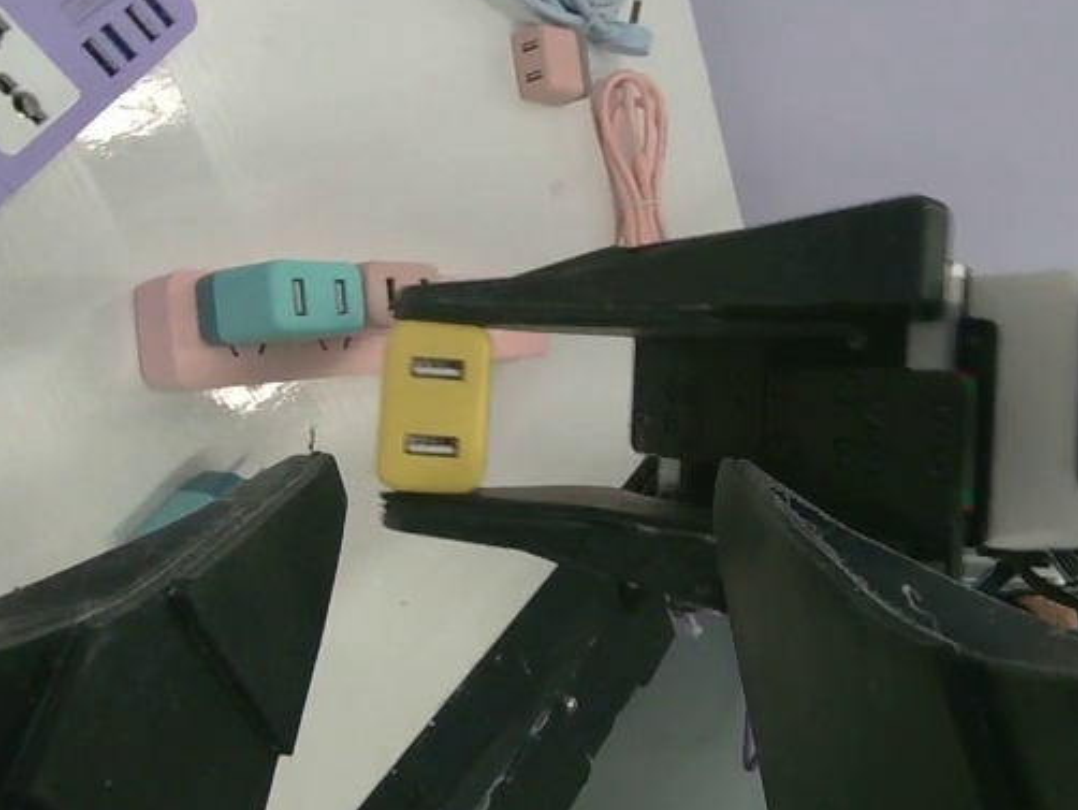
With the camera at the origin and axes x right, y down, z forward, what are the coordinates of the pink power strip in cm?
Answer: -13.6, -1.7, 29.5
